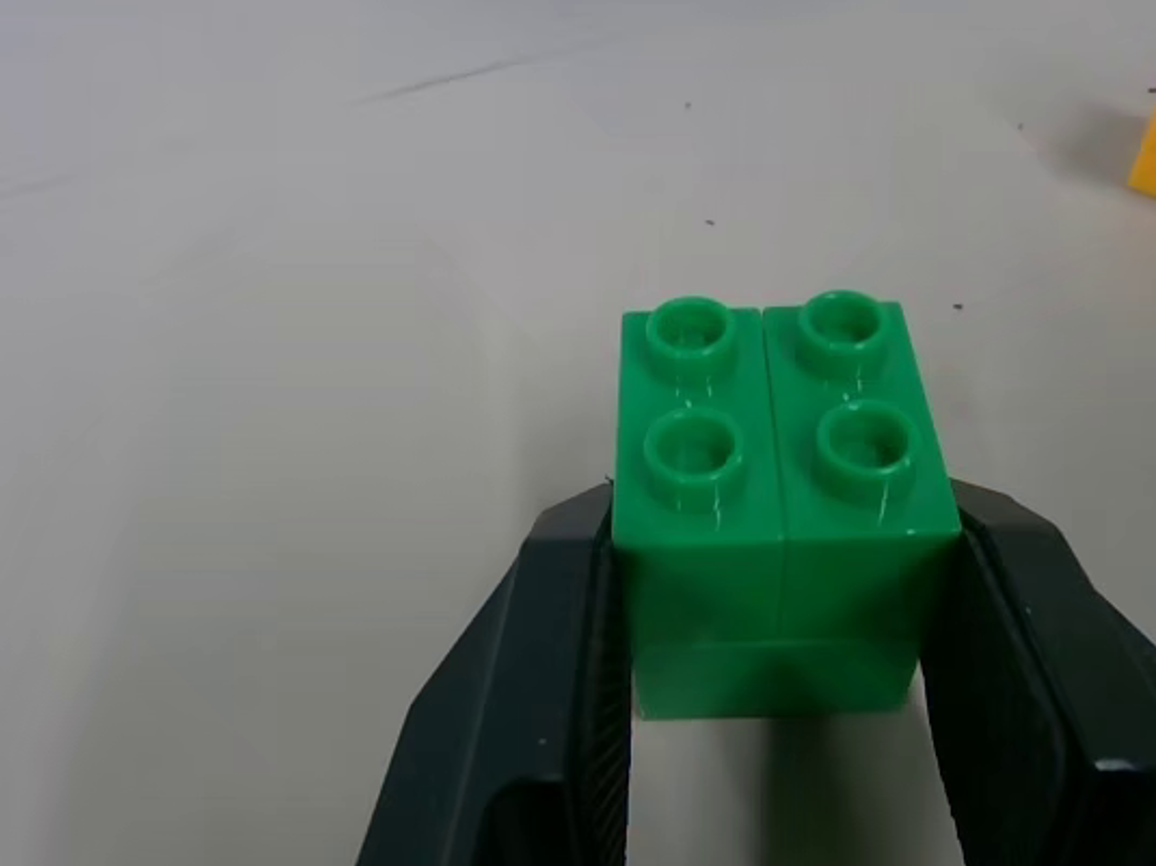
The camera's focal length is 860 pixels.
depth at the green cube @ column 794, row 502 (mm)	79
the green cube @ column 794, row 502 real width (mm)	31
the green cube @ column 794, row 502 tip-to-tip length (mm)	45
